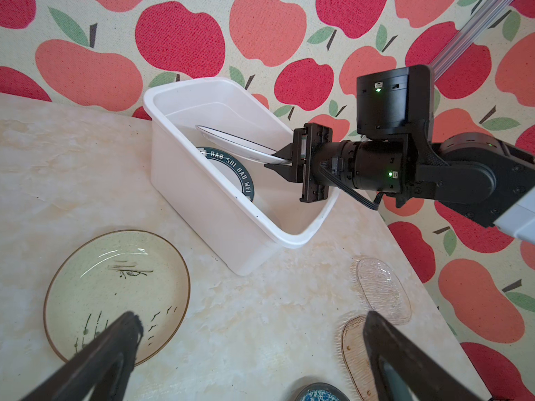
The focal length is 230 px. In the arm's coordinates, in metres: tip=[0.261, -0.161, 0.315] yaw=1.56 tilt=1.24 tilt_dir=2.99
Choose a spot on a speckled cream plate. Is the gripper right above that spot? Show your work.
Speckled cream plate: at (125, 272)
Where the gripper would land: (159, 390)
Offset right in the image ~ -0.083 m
Offset up in the image ~ 0.130 m
Image right, in the arm's axes = (cos(yaw), sin(yaw)) = (cos(1.56), sin(1.56)) = (0.011, 1.000)
Image up, in the arm's axes = (-sin(yaw), cos(yaw)) = (-1.000, 0.011)
Move = offset right * image right + offset up * image up = -0.083 * (0.011, 1.000) + 0.130 * (-1.000, 0.011) = (-0.131, -0.082) m
New position = tip + move = (0.261, -0.161) + (-0.131, -0.082) = (0.130, -0.243) m
Length of the move = sqrt((-0.131)**2 + (-0.082)**2) = 0.155 m
Lined up (within 0.02 m)? 0.155 >= 0.02, so no
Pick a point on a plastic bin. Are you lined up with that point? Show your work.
Plastic bin: at (247, 230)
Where the gripper would land: (159, 390)
Offset right in the image ~ 0.071 m
Offset up in the image ~ 0.166 m
Image right, in the arm's axes = (cos(yaw), sin(yaw)) = (cos(1.56), sin(1.56)) = (0.011, 1.000)
Image up, in the arm's axes = (-sin(yaw), cos(yaw)) = (-1.000, 0.011)
Move = offset right * image right + offset up * image up = 0.071 * (0.011, 1.000) + 0.166 * (-1.000, 0.011) = (-0.165, 0.073) m
New position = tip + move = (0.261, -0.161) + (-0.165, 0.073) = (0.096, -0.088) m
Length of the move = sqrt((-0.165)**2 + 0.073**2) = 0.180 m
Lined up (within 0.02 m)? 0.180 >= 0.02, so no
